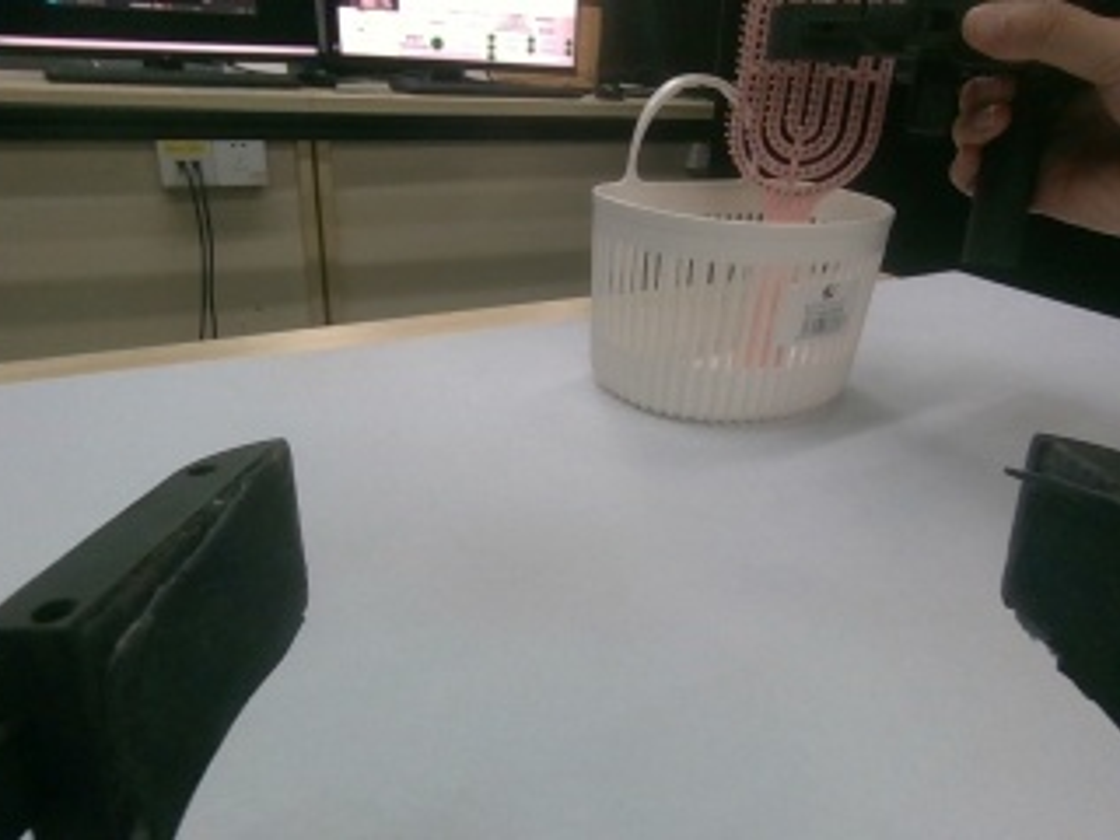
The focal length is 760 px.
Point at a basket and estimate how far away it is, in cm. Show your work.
Location: (729, 292)
Endpoints: (595, 220), (868, 296)
Span in the image = √((868 - 595)² + (296 - 220)²) = 283 px
True span ≈ 13.9 cm
Depth = focal length × true span / span in the image = 760 × 13.9 / 283 = 37.3 cm
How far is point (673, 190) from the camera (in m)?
0.42
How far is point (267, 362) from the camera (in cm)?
40.8
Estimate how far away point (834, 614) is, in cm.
25.2
